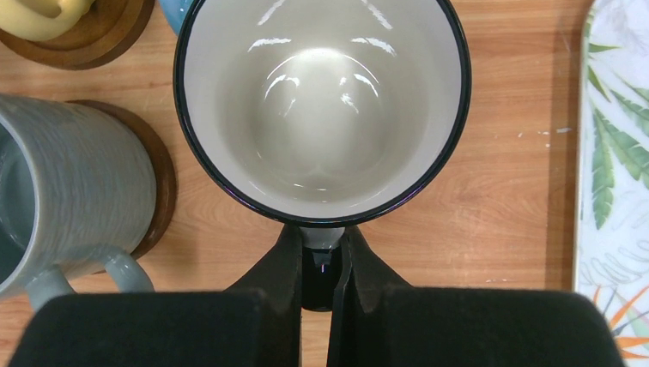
Q: quick check: the surface at <503, 301> or the surface at <114, 60> closer to cam?
A: surface at <503, 301>
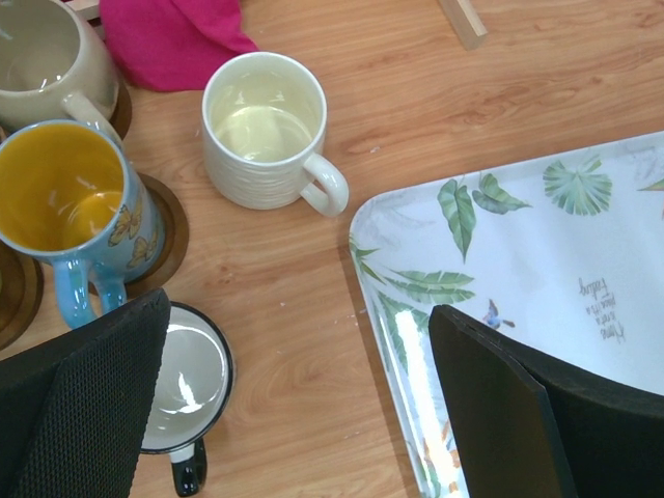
Q: quick check: the surface at <507, 445> or the surface at <471, 258> closer to cam?
A: surface at <507, 445>
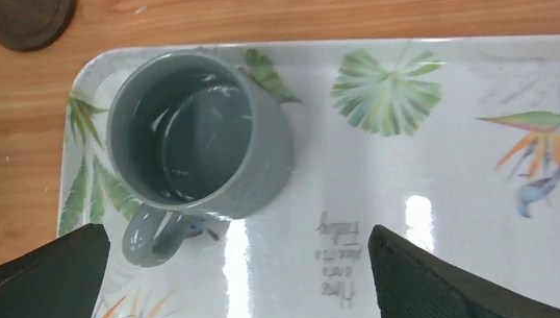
Q: quick check: the surface at <253, 226> or the surface at <19, 91> closer to cam?
A: surface at <253, 226>
